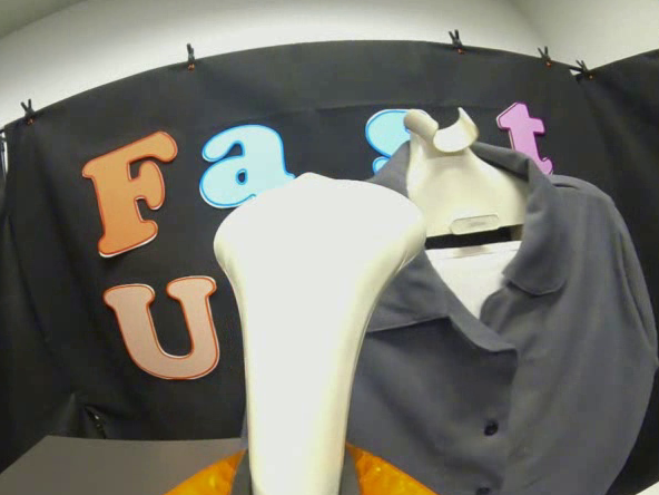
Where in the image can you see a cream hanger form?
[456, 182]

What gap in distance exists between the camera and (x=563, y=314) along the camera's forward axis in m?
0.292

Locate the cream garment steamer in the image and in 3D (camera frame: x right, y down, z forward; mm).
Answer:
(301, 353), at (-9, 39, 111)

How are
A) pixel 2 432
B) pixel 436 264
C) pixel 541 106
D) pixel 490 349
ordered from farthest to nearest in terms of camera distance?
pixel 541 106
pixel 2 432
pixel 436 264
pixel 490 349

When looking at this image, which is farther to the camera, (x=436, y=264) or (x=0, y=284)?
(x=0, y=284)

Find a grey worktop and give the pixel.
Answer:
(84,482)

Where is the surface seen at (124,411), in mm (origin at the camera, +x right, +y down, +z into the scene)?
(-697, 623, 975)

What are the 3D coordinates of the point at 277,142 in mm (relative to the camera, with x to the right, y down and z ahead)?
(-134, -335, 959)

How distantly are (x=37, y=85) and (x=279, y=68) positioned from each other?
1038 mm

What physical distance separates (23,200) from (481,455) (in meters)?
1.393

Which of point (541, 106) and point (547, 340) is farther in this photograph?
point (541, 106)

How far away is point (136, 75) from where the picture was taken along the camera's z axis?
96.4 cm

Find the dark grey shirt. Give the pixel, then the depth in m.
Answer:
(529, 375), 0.284 m

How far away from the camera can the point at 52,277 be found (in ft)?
3.056

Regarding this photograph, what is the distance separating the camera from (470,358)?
10.95 inches

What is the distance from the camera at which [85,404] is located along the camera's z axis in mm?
953

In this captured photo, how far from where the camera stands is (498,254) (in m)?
0.300

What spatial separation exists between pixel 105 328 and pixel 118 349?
8.8 centimetres

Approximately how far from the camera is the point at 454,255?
30.3 centimetres

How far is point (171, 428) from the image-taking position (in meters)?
0.955

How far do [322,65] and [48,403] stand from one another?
1492 millimetres
